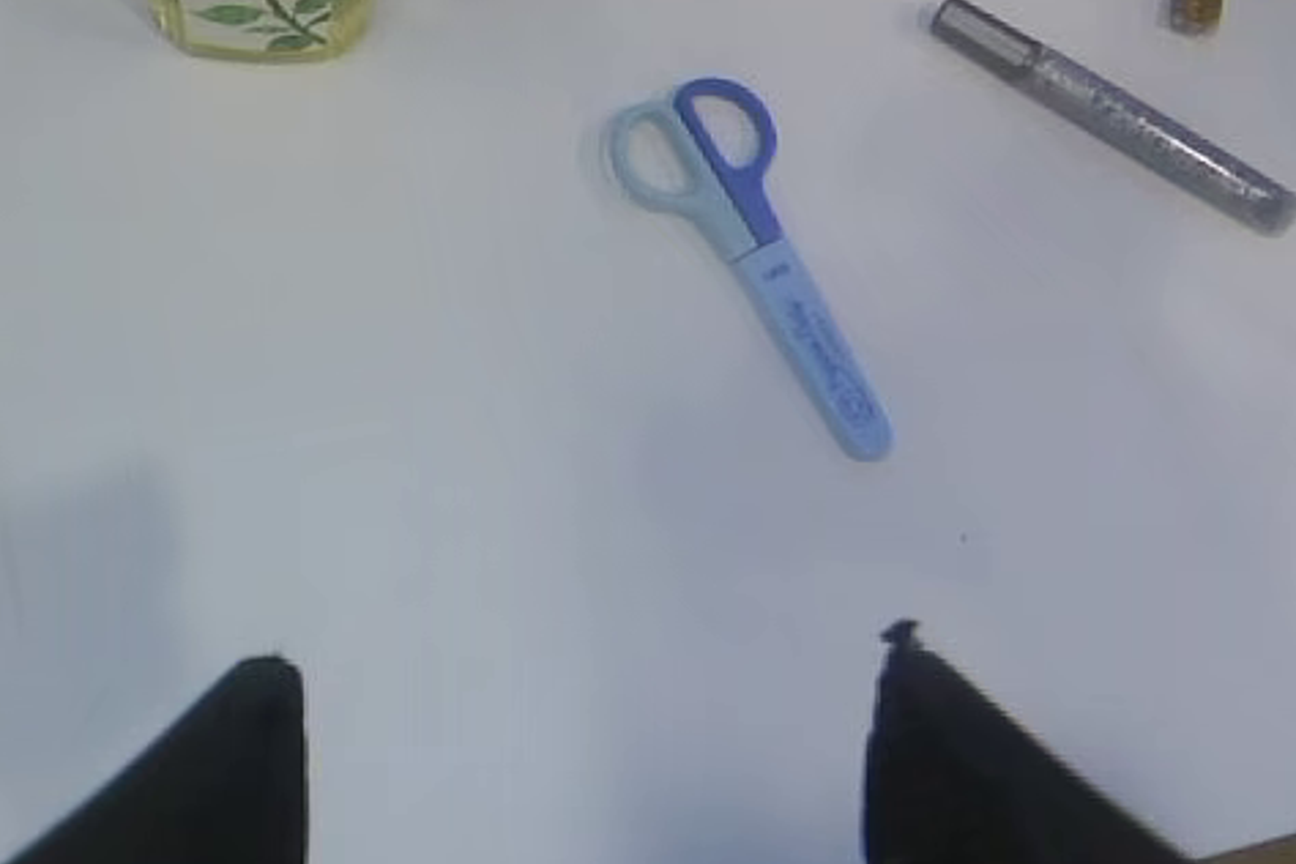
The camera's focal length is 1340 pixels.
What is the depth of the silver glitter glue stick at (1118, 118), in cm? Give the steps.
True size ~ 12.9 cm
Opposite edges: (938, 10), (1292, 222)
Size in pixels = sqrt((1292 - 938)**2 + (222 - 10)**2) = 413 px
Distance = focal length * true size / size in pixels = 1340 * 12.9 / 413 = 41.9 cm
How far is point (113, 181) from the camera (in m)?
0.36
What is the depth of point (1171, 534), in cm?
39.6
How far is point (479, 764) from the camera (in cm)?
33.9
